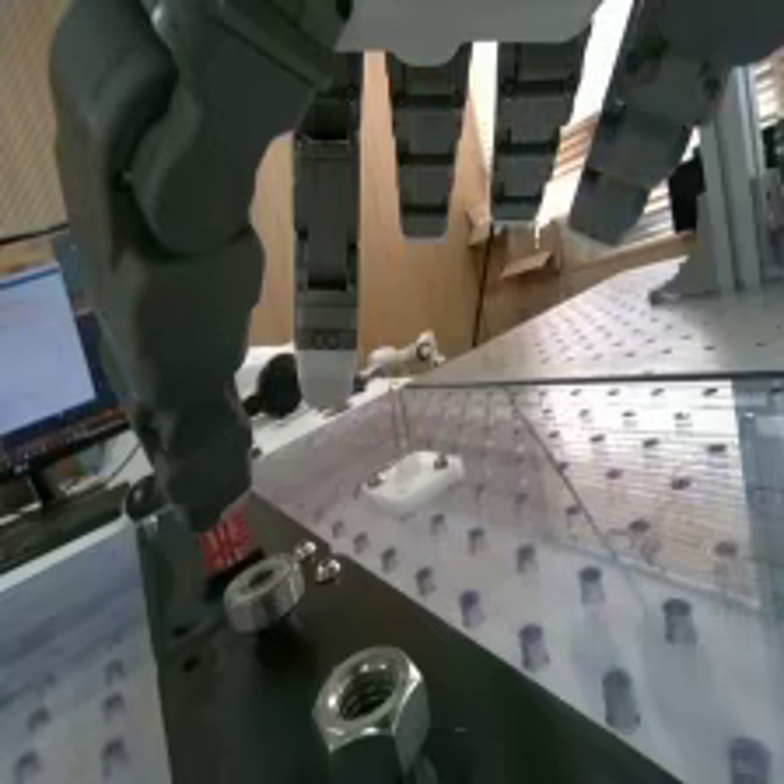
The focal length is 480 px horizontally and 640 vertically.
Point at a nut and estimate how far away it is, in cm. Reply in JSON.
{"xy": [372, 715], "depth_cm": 8.0}
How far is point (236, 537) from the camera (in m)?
0.199
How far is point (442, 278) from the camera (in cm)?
325.7
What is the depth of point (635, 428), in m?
0.210
